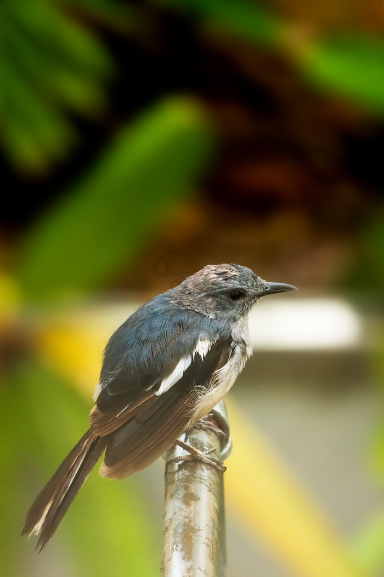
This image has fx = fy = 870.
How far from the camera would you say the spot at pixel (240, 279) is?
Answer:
around 0.421m
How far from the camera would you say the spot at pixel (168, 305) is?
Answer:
around 0.432m
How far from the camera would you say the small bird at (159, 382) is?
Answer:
around 0.411m
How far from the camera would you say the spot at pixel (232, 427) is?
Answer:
around 0.463m
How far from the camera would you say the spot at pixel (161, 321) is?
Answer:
around 0.425m
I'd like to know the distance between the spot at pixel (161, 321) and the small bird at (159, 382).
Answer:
around 0.031m
